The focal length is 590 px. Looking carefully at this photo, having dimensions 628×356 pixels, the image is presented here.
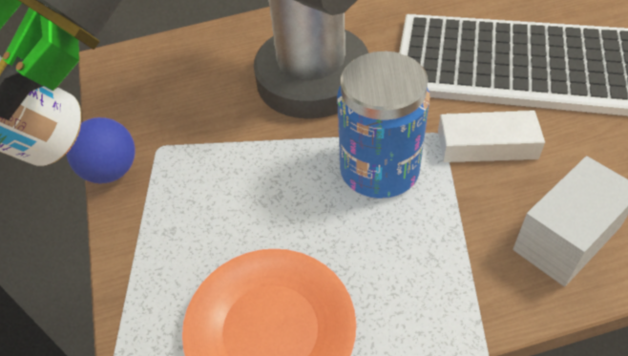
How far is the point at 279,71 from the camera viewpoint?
0.65 metres

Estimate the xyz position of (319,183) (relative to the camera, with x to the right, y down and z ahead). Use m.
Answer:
(0.005, 0.006, 0.591)

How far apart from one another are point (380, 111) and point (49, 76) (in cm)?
25.8

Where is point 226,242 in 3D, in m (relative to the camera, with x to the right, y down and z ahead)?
(-0.082, 0.061, 0.553)

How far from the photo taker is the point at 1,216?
1705 mm

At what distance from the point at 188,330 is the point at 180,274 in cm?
6.4

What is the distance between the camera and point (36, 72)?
1.008ft

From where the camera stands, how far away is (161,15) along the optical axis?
2274 millimetres

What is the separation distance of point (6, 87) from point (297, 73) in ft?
1.17

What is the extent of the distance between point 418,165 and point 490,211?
0.08 meters

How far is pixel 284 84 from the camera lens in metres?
0.63

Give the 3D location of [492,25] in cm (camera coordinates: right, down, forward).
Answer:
(20.8, -17.8, 70.2)

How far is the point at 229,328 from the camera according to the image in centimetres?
49.5

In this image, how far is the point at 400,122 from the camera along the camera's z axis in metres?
0.49

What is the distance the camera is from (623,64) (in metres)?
0.65

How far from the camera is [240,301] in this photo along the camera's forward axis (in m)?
0.51
